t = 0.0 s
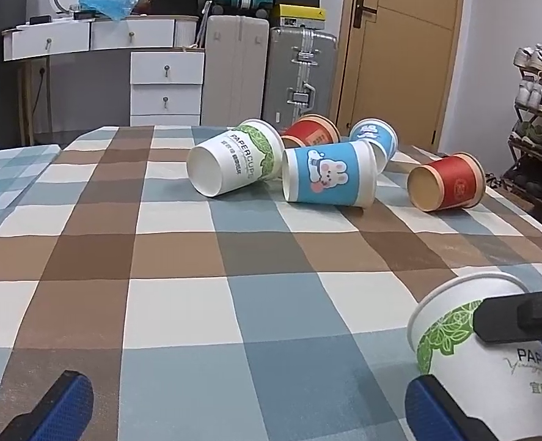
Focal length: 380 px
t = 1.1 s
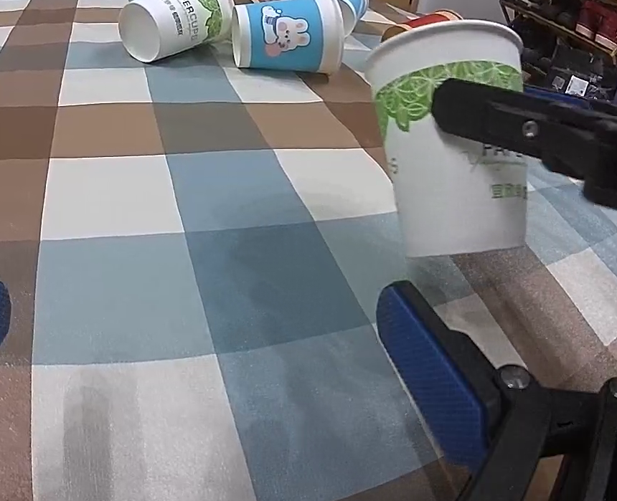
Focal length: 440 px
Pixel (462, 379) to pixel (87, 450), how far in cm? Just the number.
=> 10.7
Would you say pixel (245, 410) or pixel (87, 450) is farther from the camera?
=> pixel (245, 410)
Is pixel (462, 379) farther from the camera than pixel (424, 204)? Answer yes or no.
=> no
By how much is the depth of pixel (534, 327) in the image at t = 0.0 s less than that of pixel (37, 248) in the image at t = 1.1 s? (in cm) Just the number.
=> 4.8
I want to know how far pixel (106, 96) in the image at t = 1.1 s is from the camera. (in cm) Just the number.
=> 26.4
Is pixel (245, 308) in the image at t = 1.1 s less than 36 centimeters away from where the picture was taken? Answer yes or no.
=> yes
